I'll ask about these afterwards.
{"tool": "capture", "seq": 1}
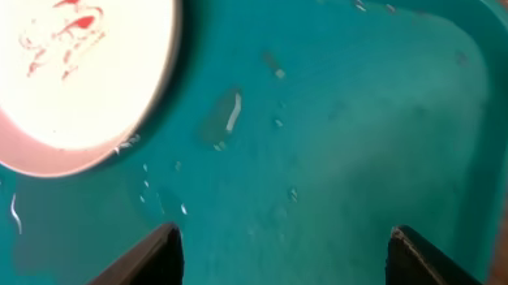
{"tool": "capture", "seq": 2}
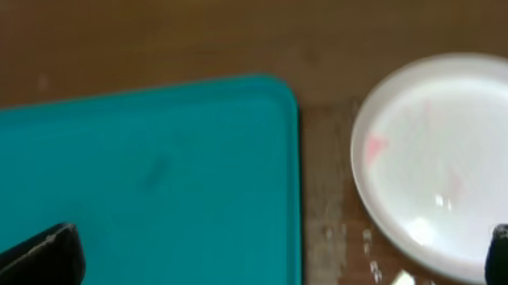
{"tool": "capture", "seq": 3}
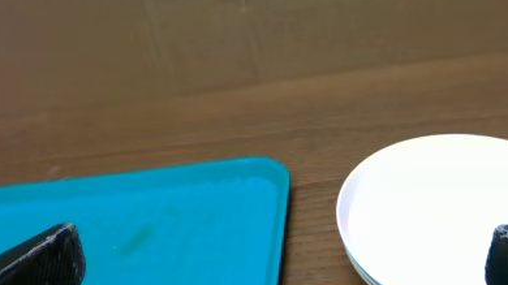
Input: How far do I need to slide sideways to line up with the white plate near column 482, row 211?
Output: Right 0.153 m
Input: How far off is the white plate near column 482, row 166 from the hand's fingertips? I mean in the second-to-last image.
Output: Approx. 0.290 m
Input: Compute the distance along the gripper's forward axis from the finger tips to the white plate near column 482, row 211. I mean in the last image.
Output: Approx. 0.187 m
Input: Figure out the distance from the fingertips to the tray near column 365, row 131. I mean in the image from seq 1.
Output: Approx. 0.119 m
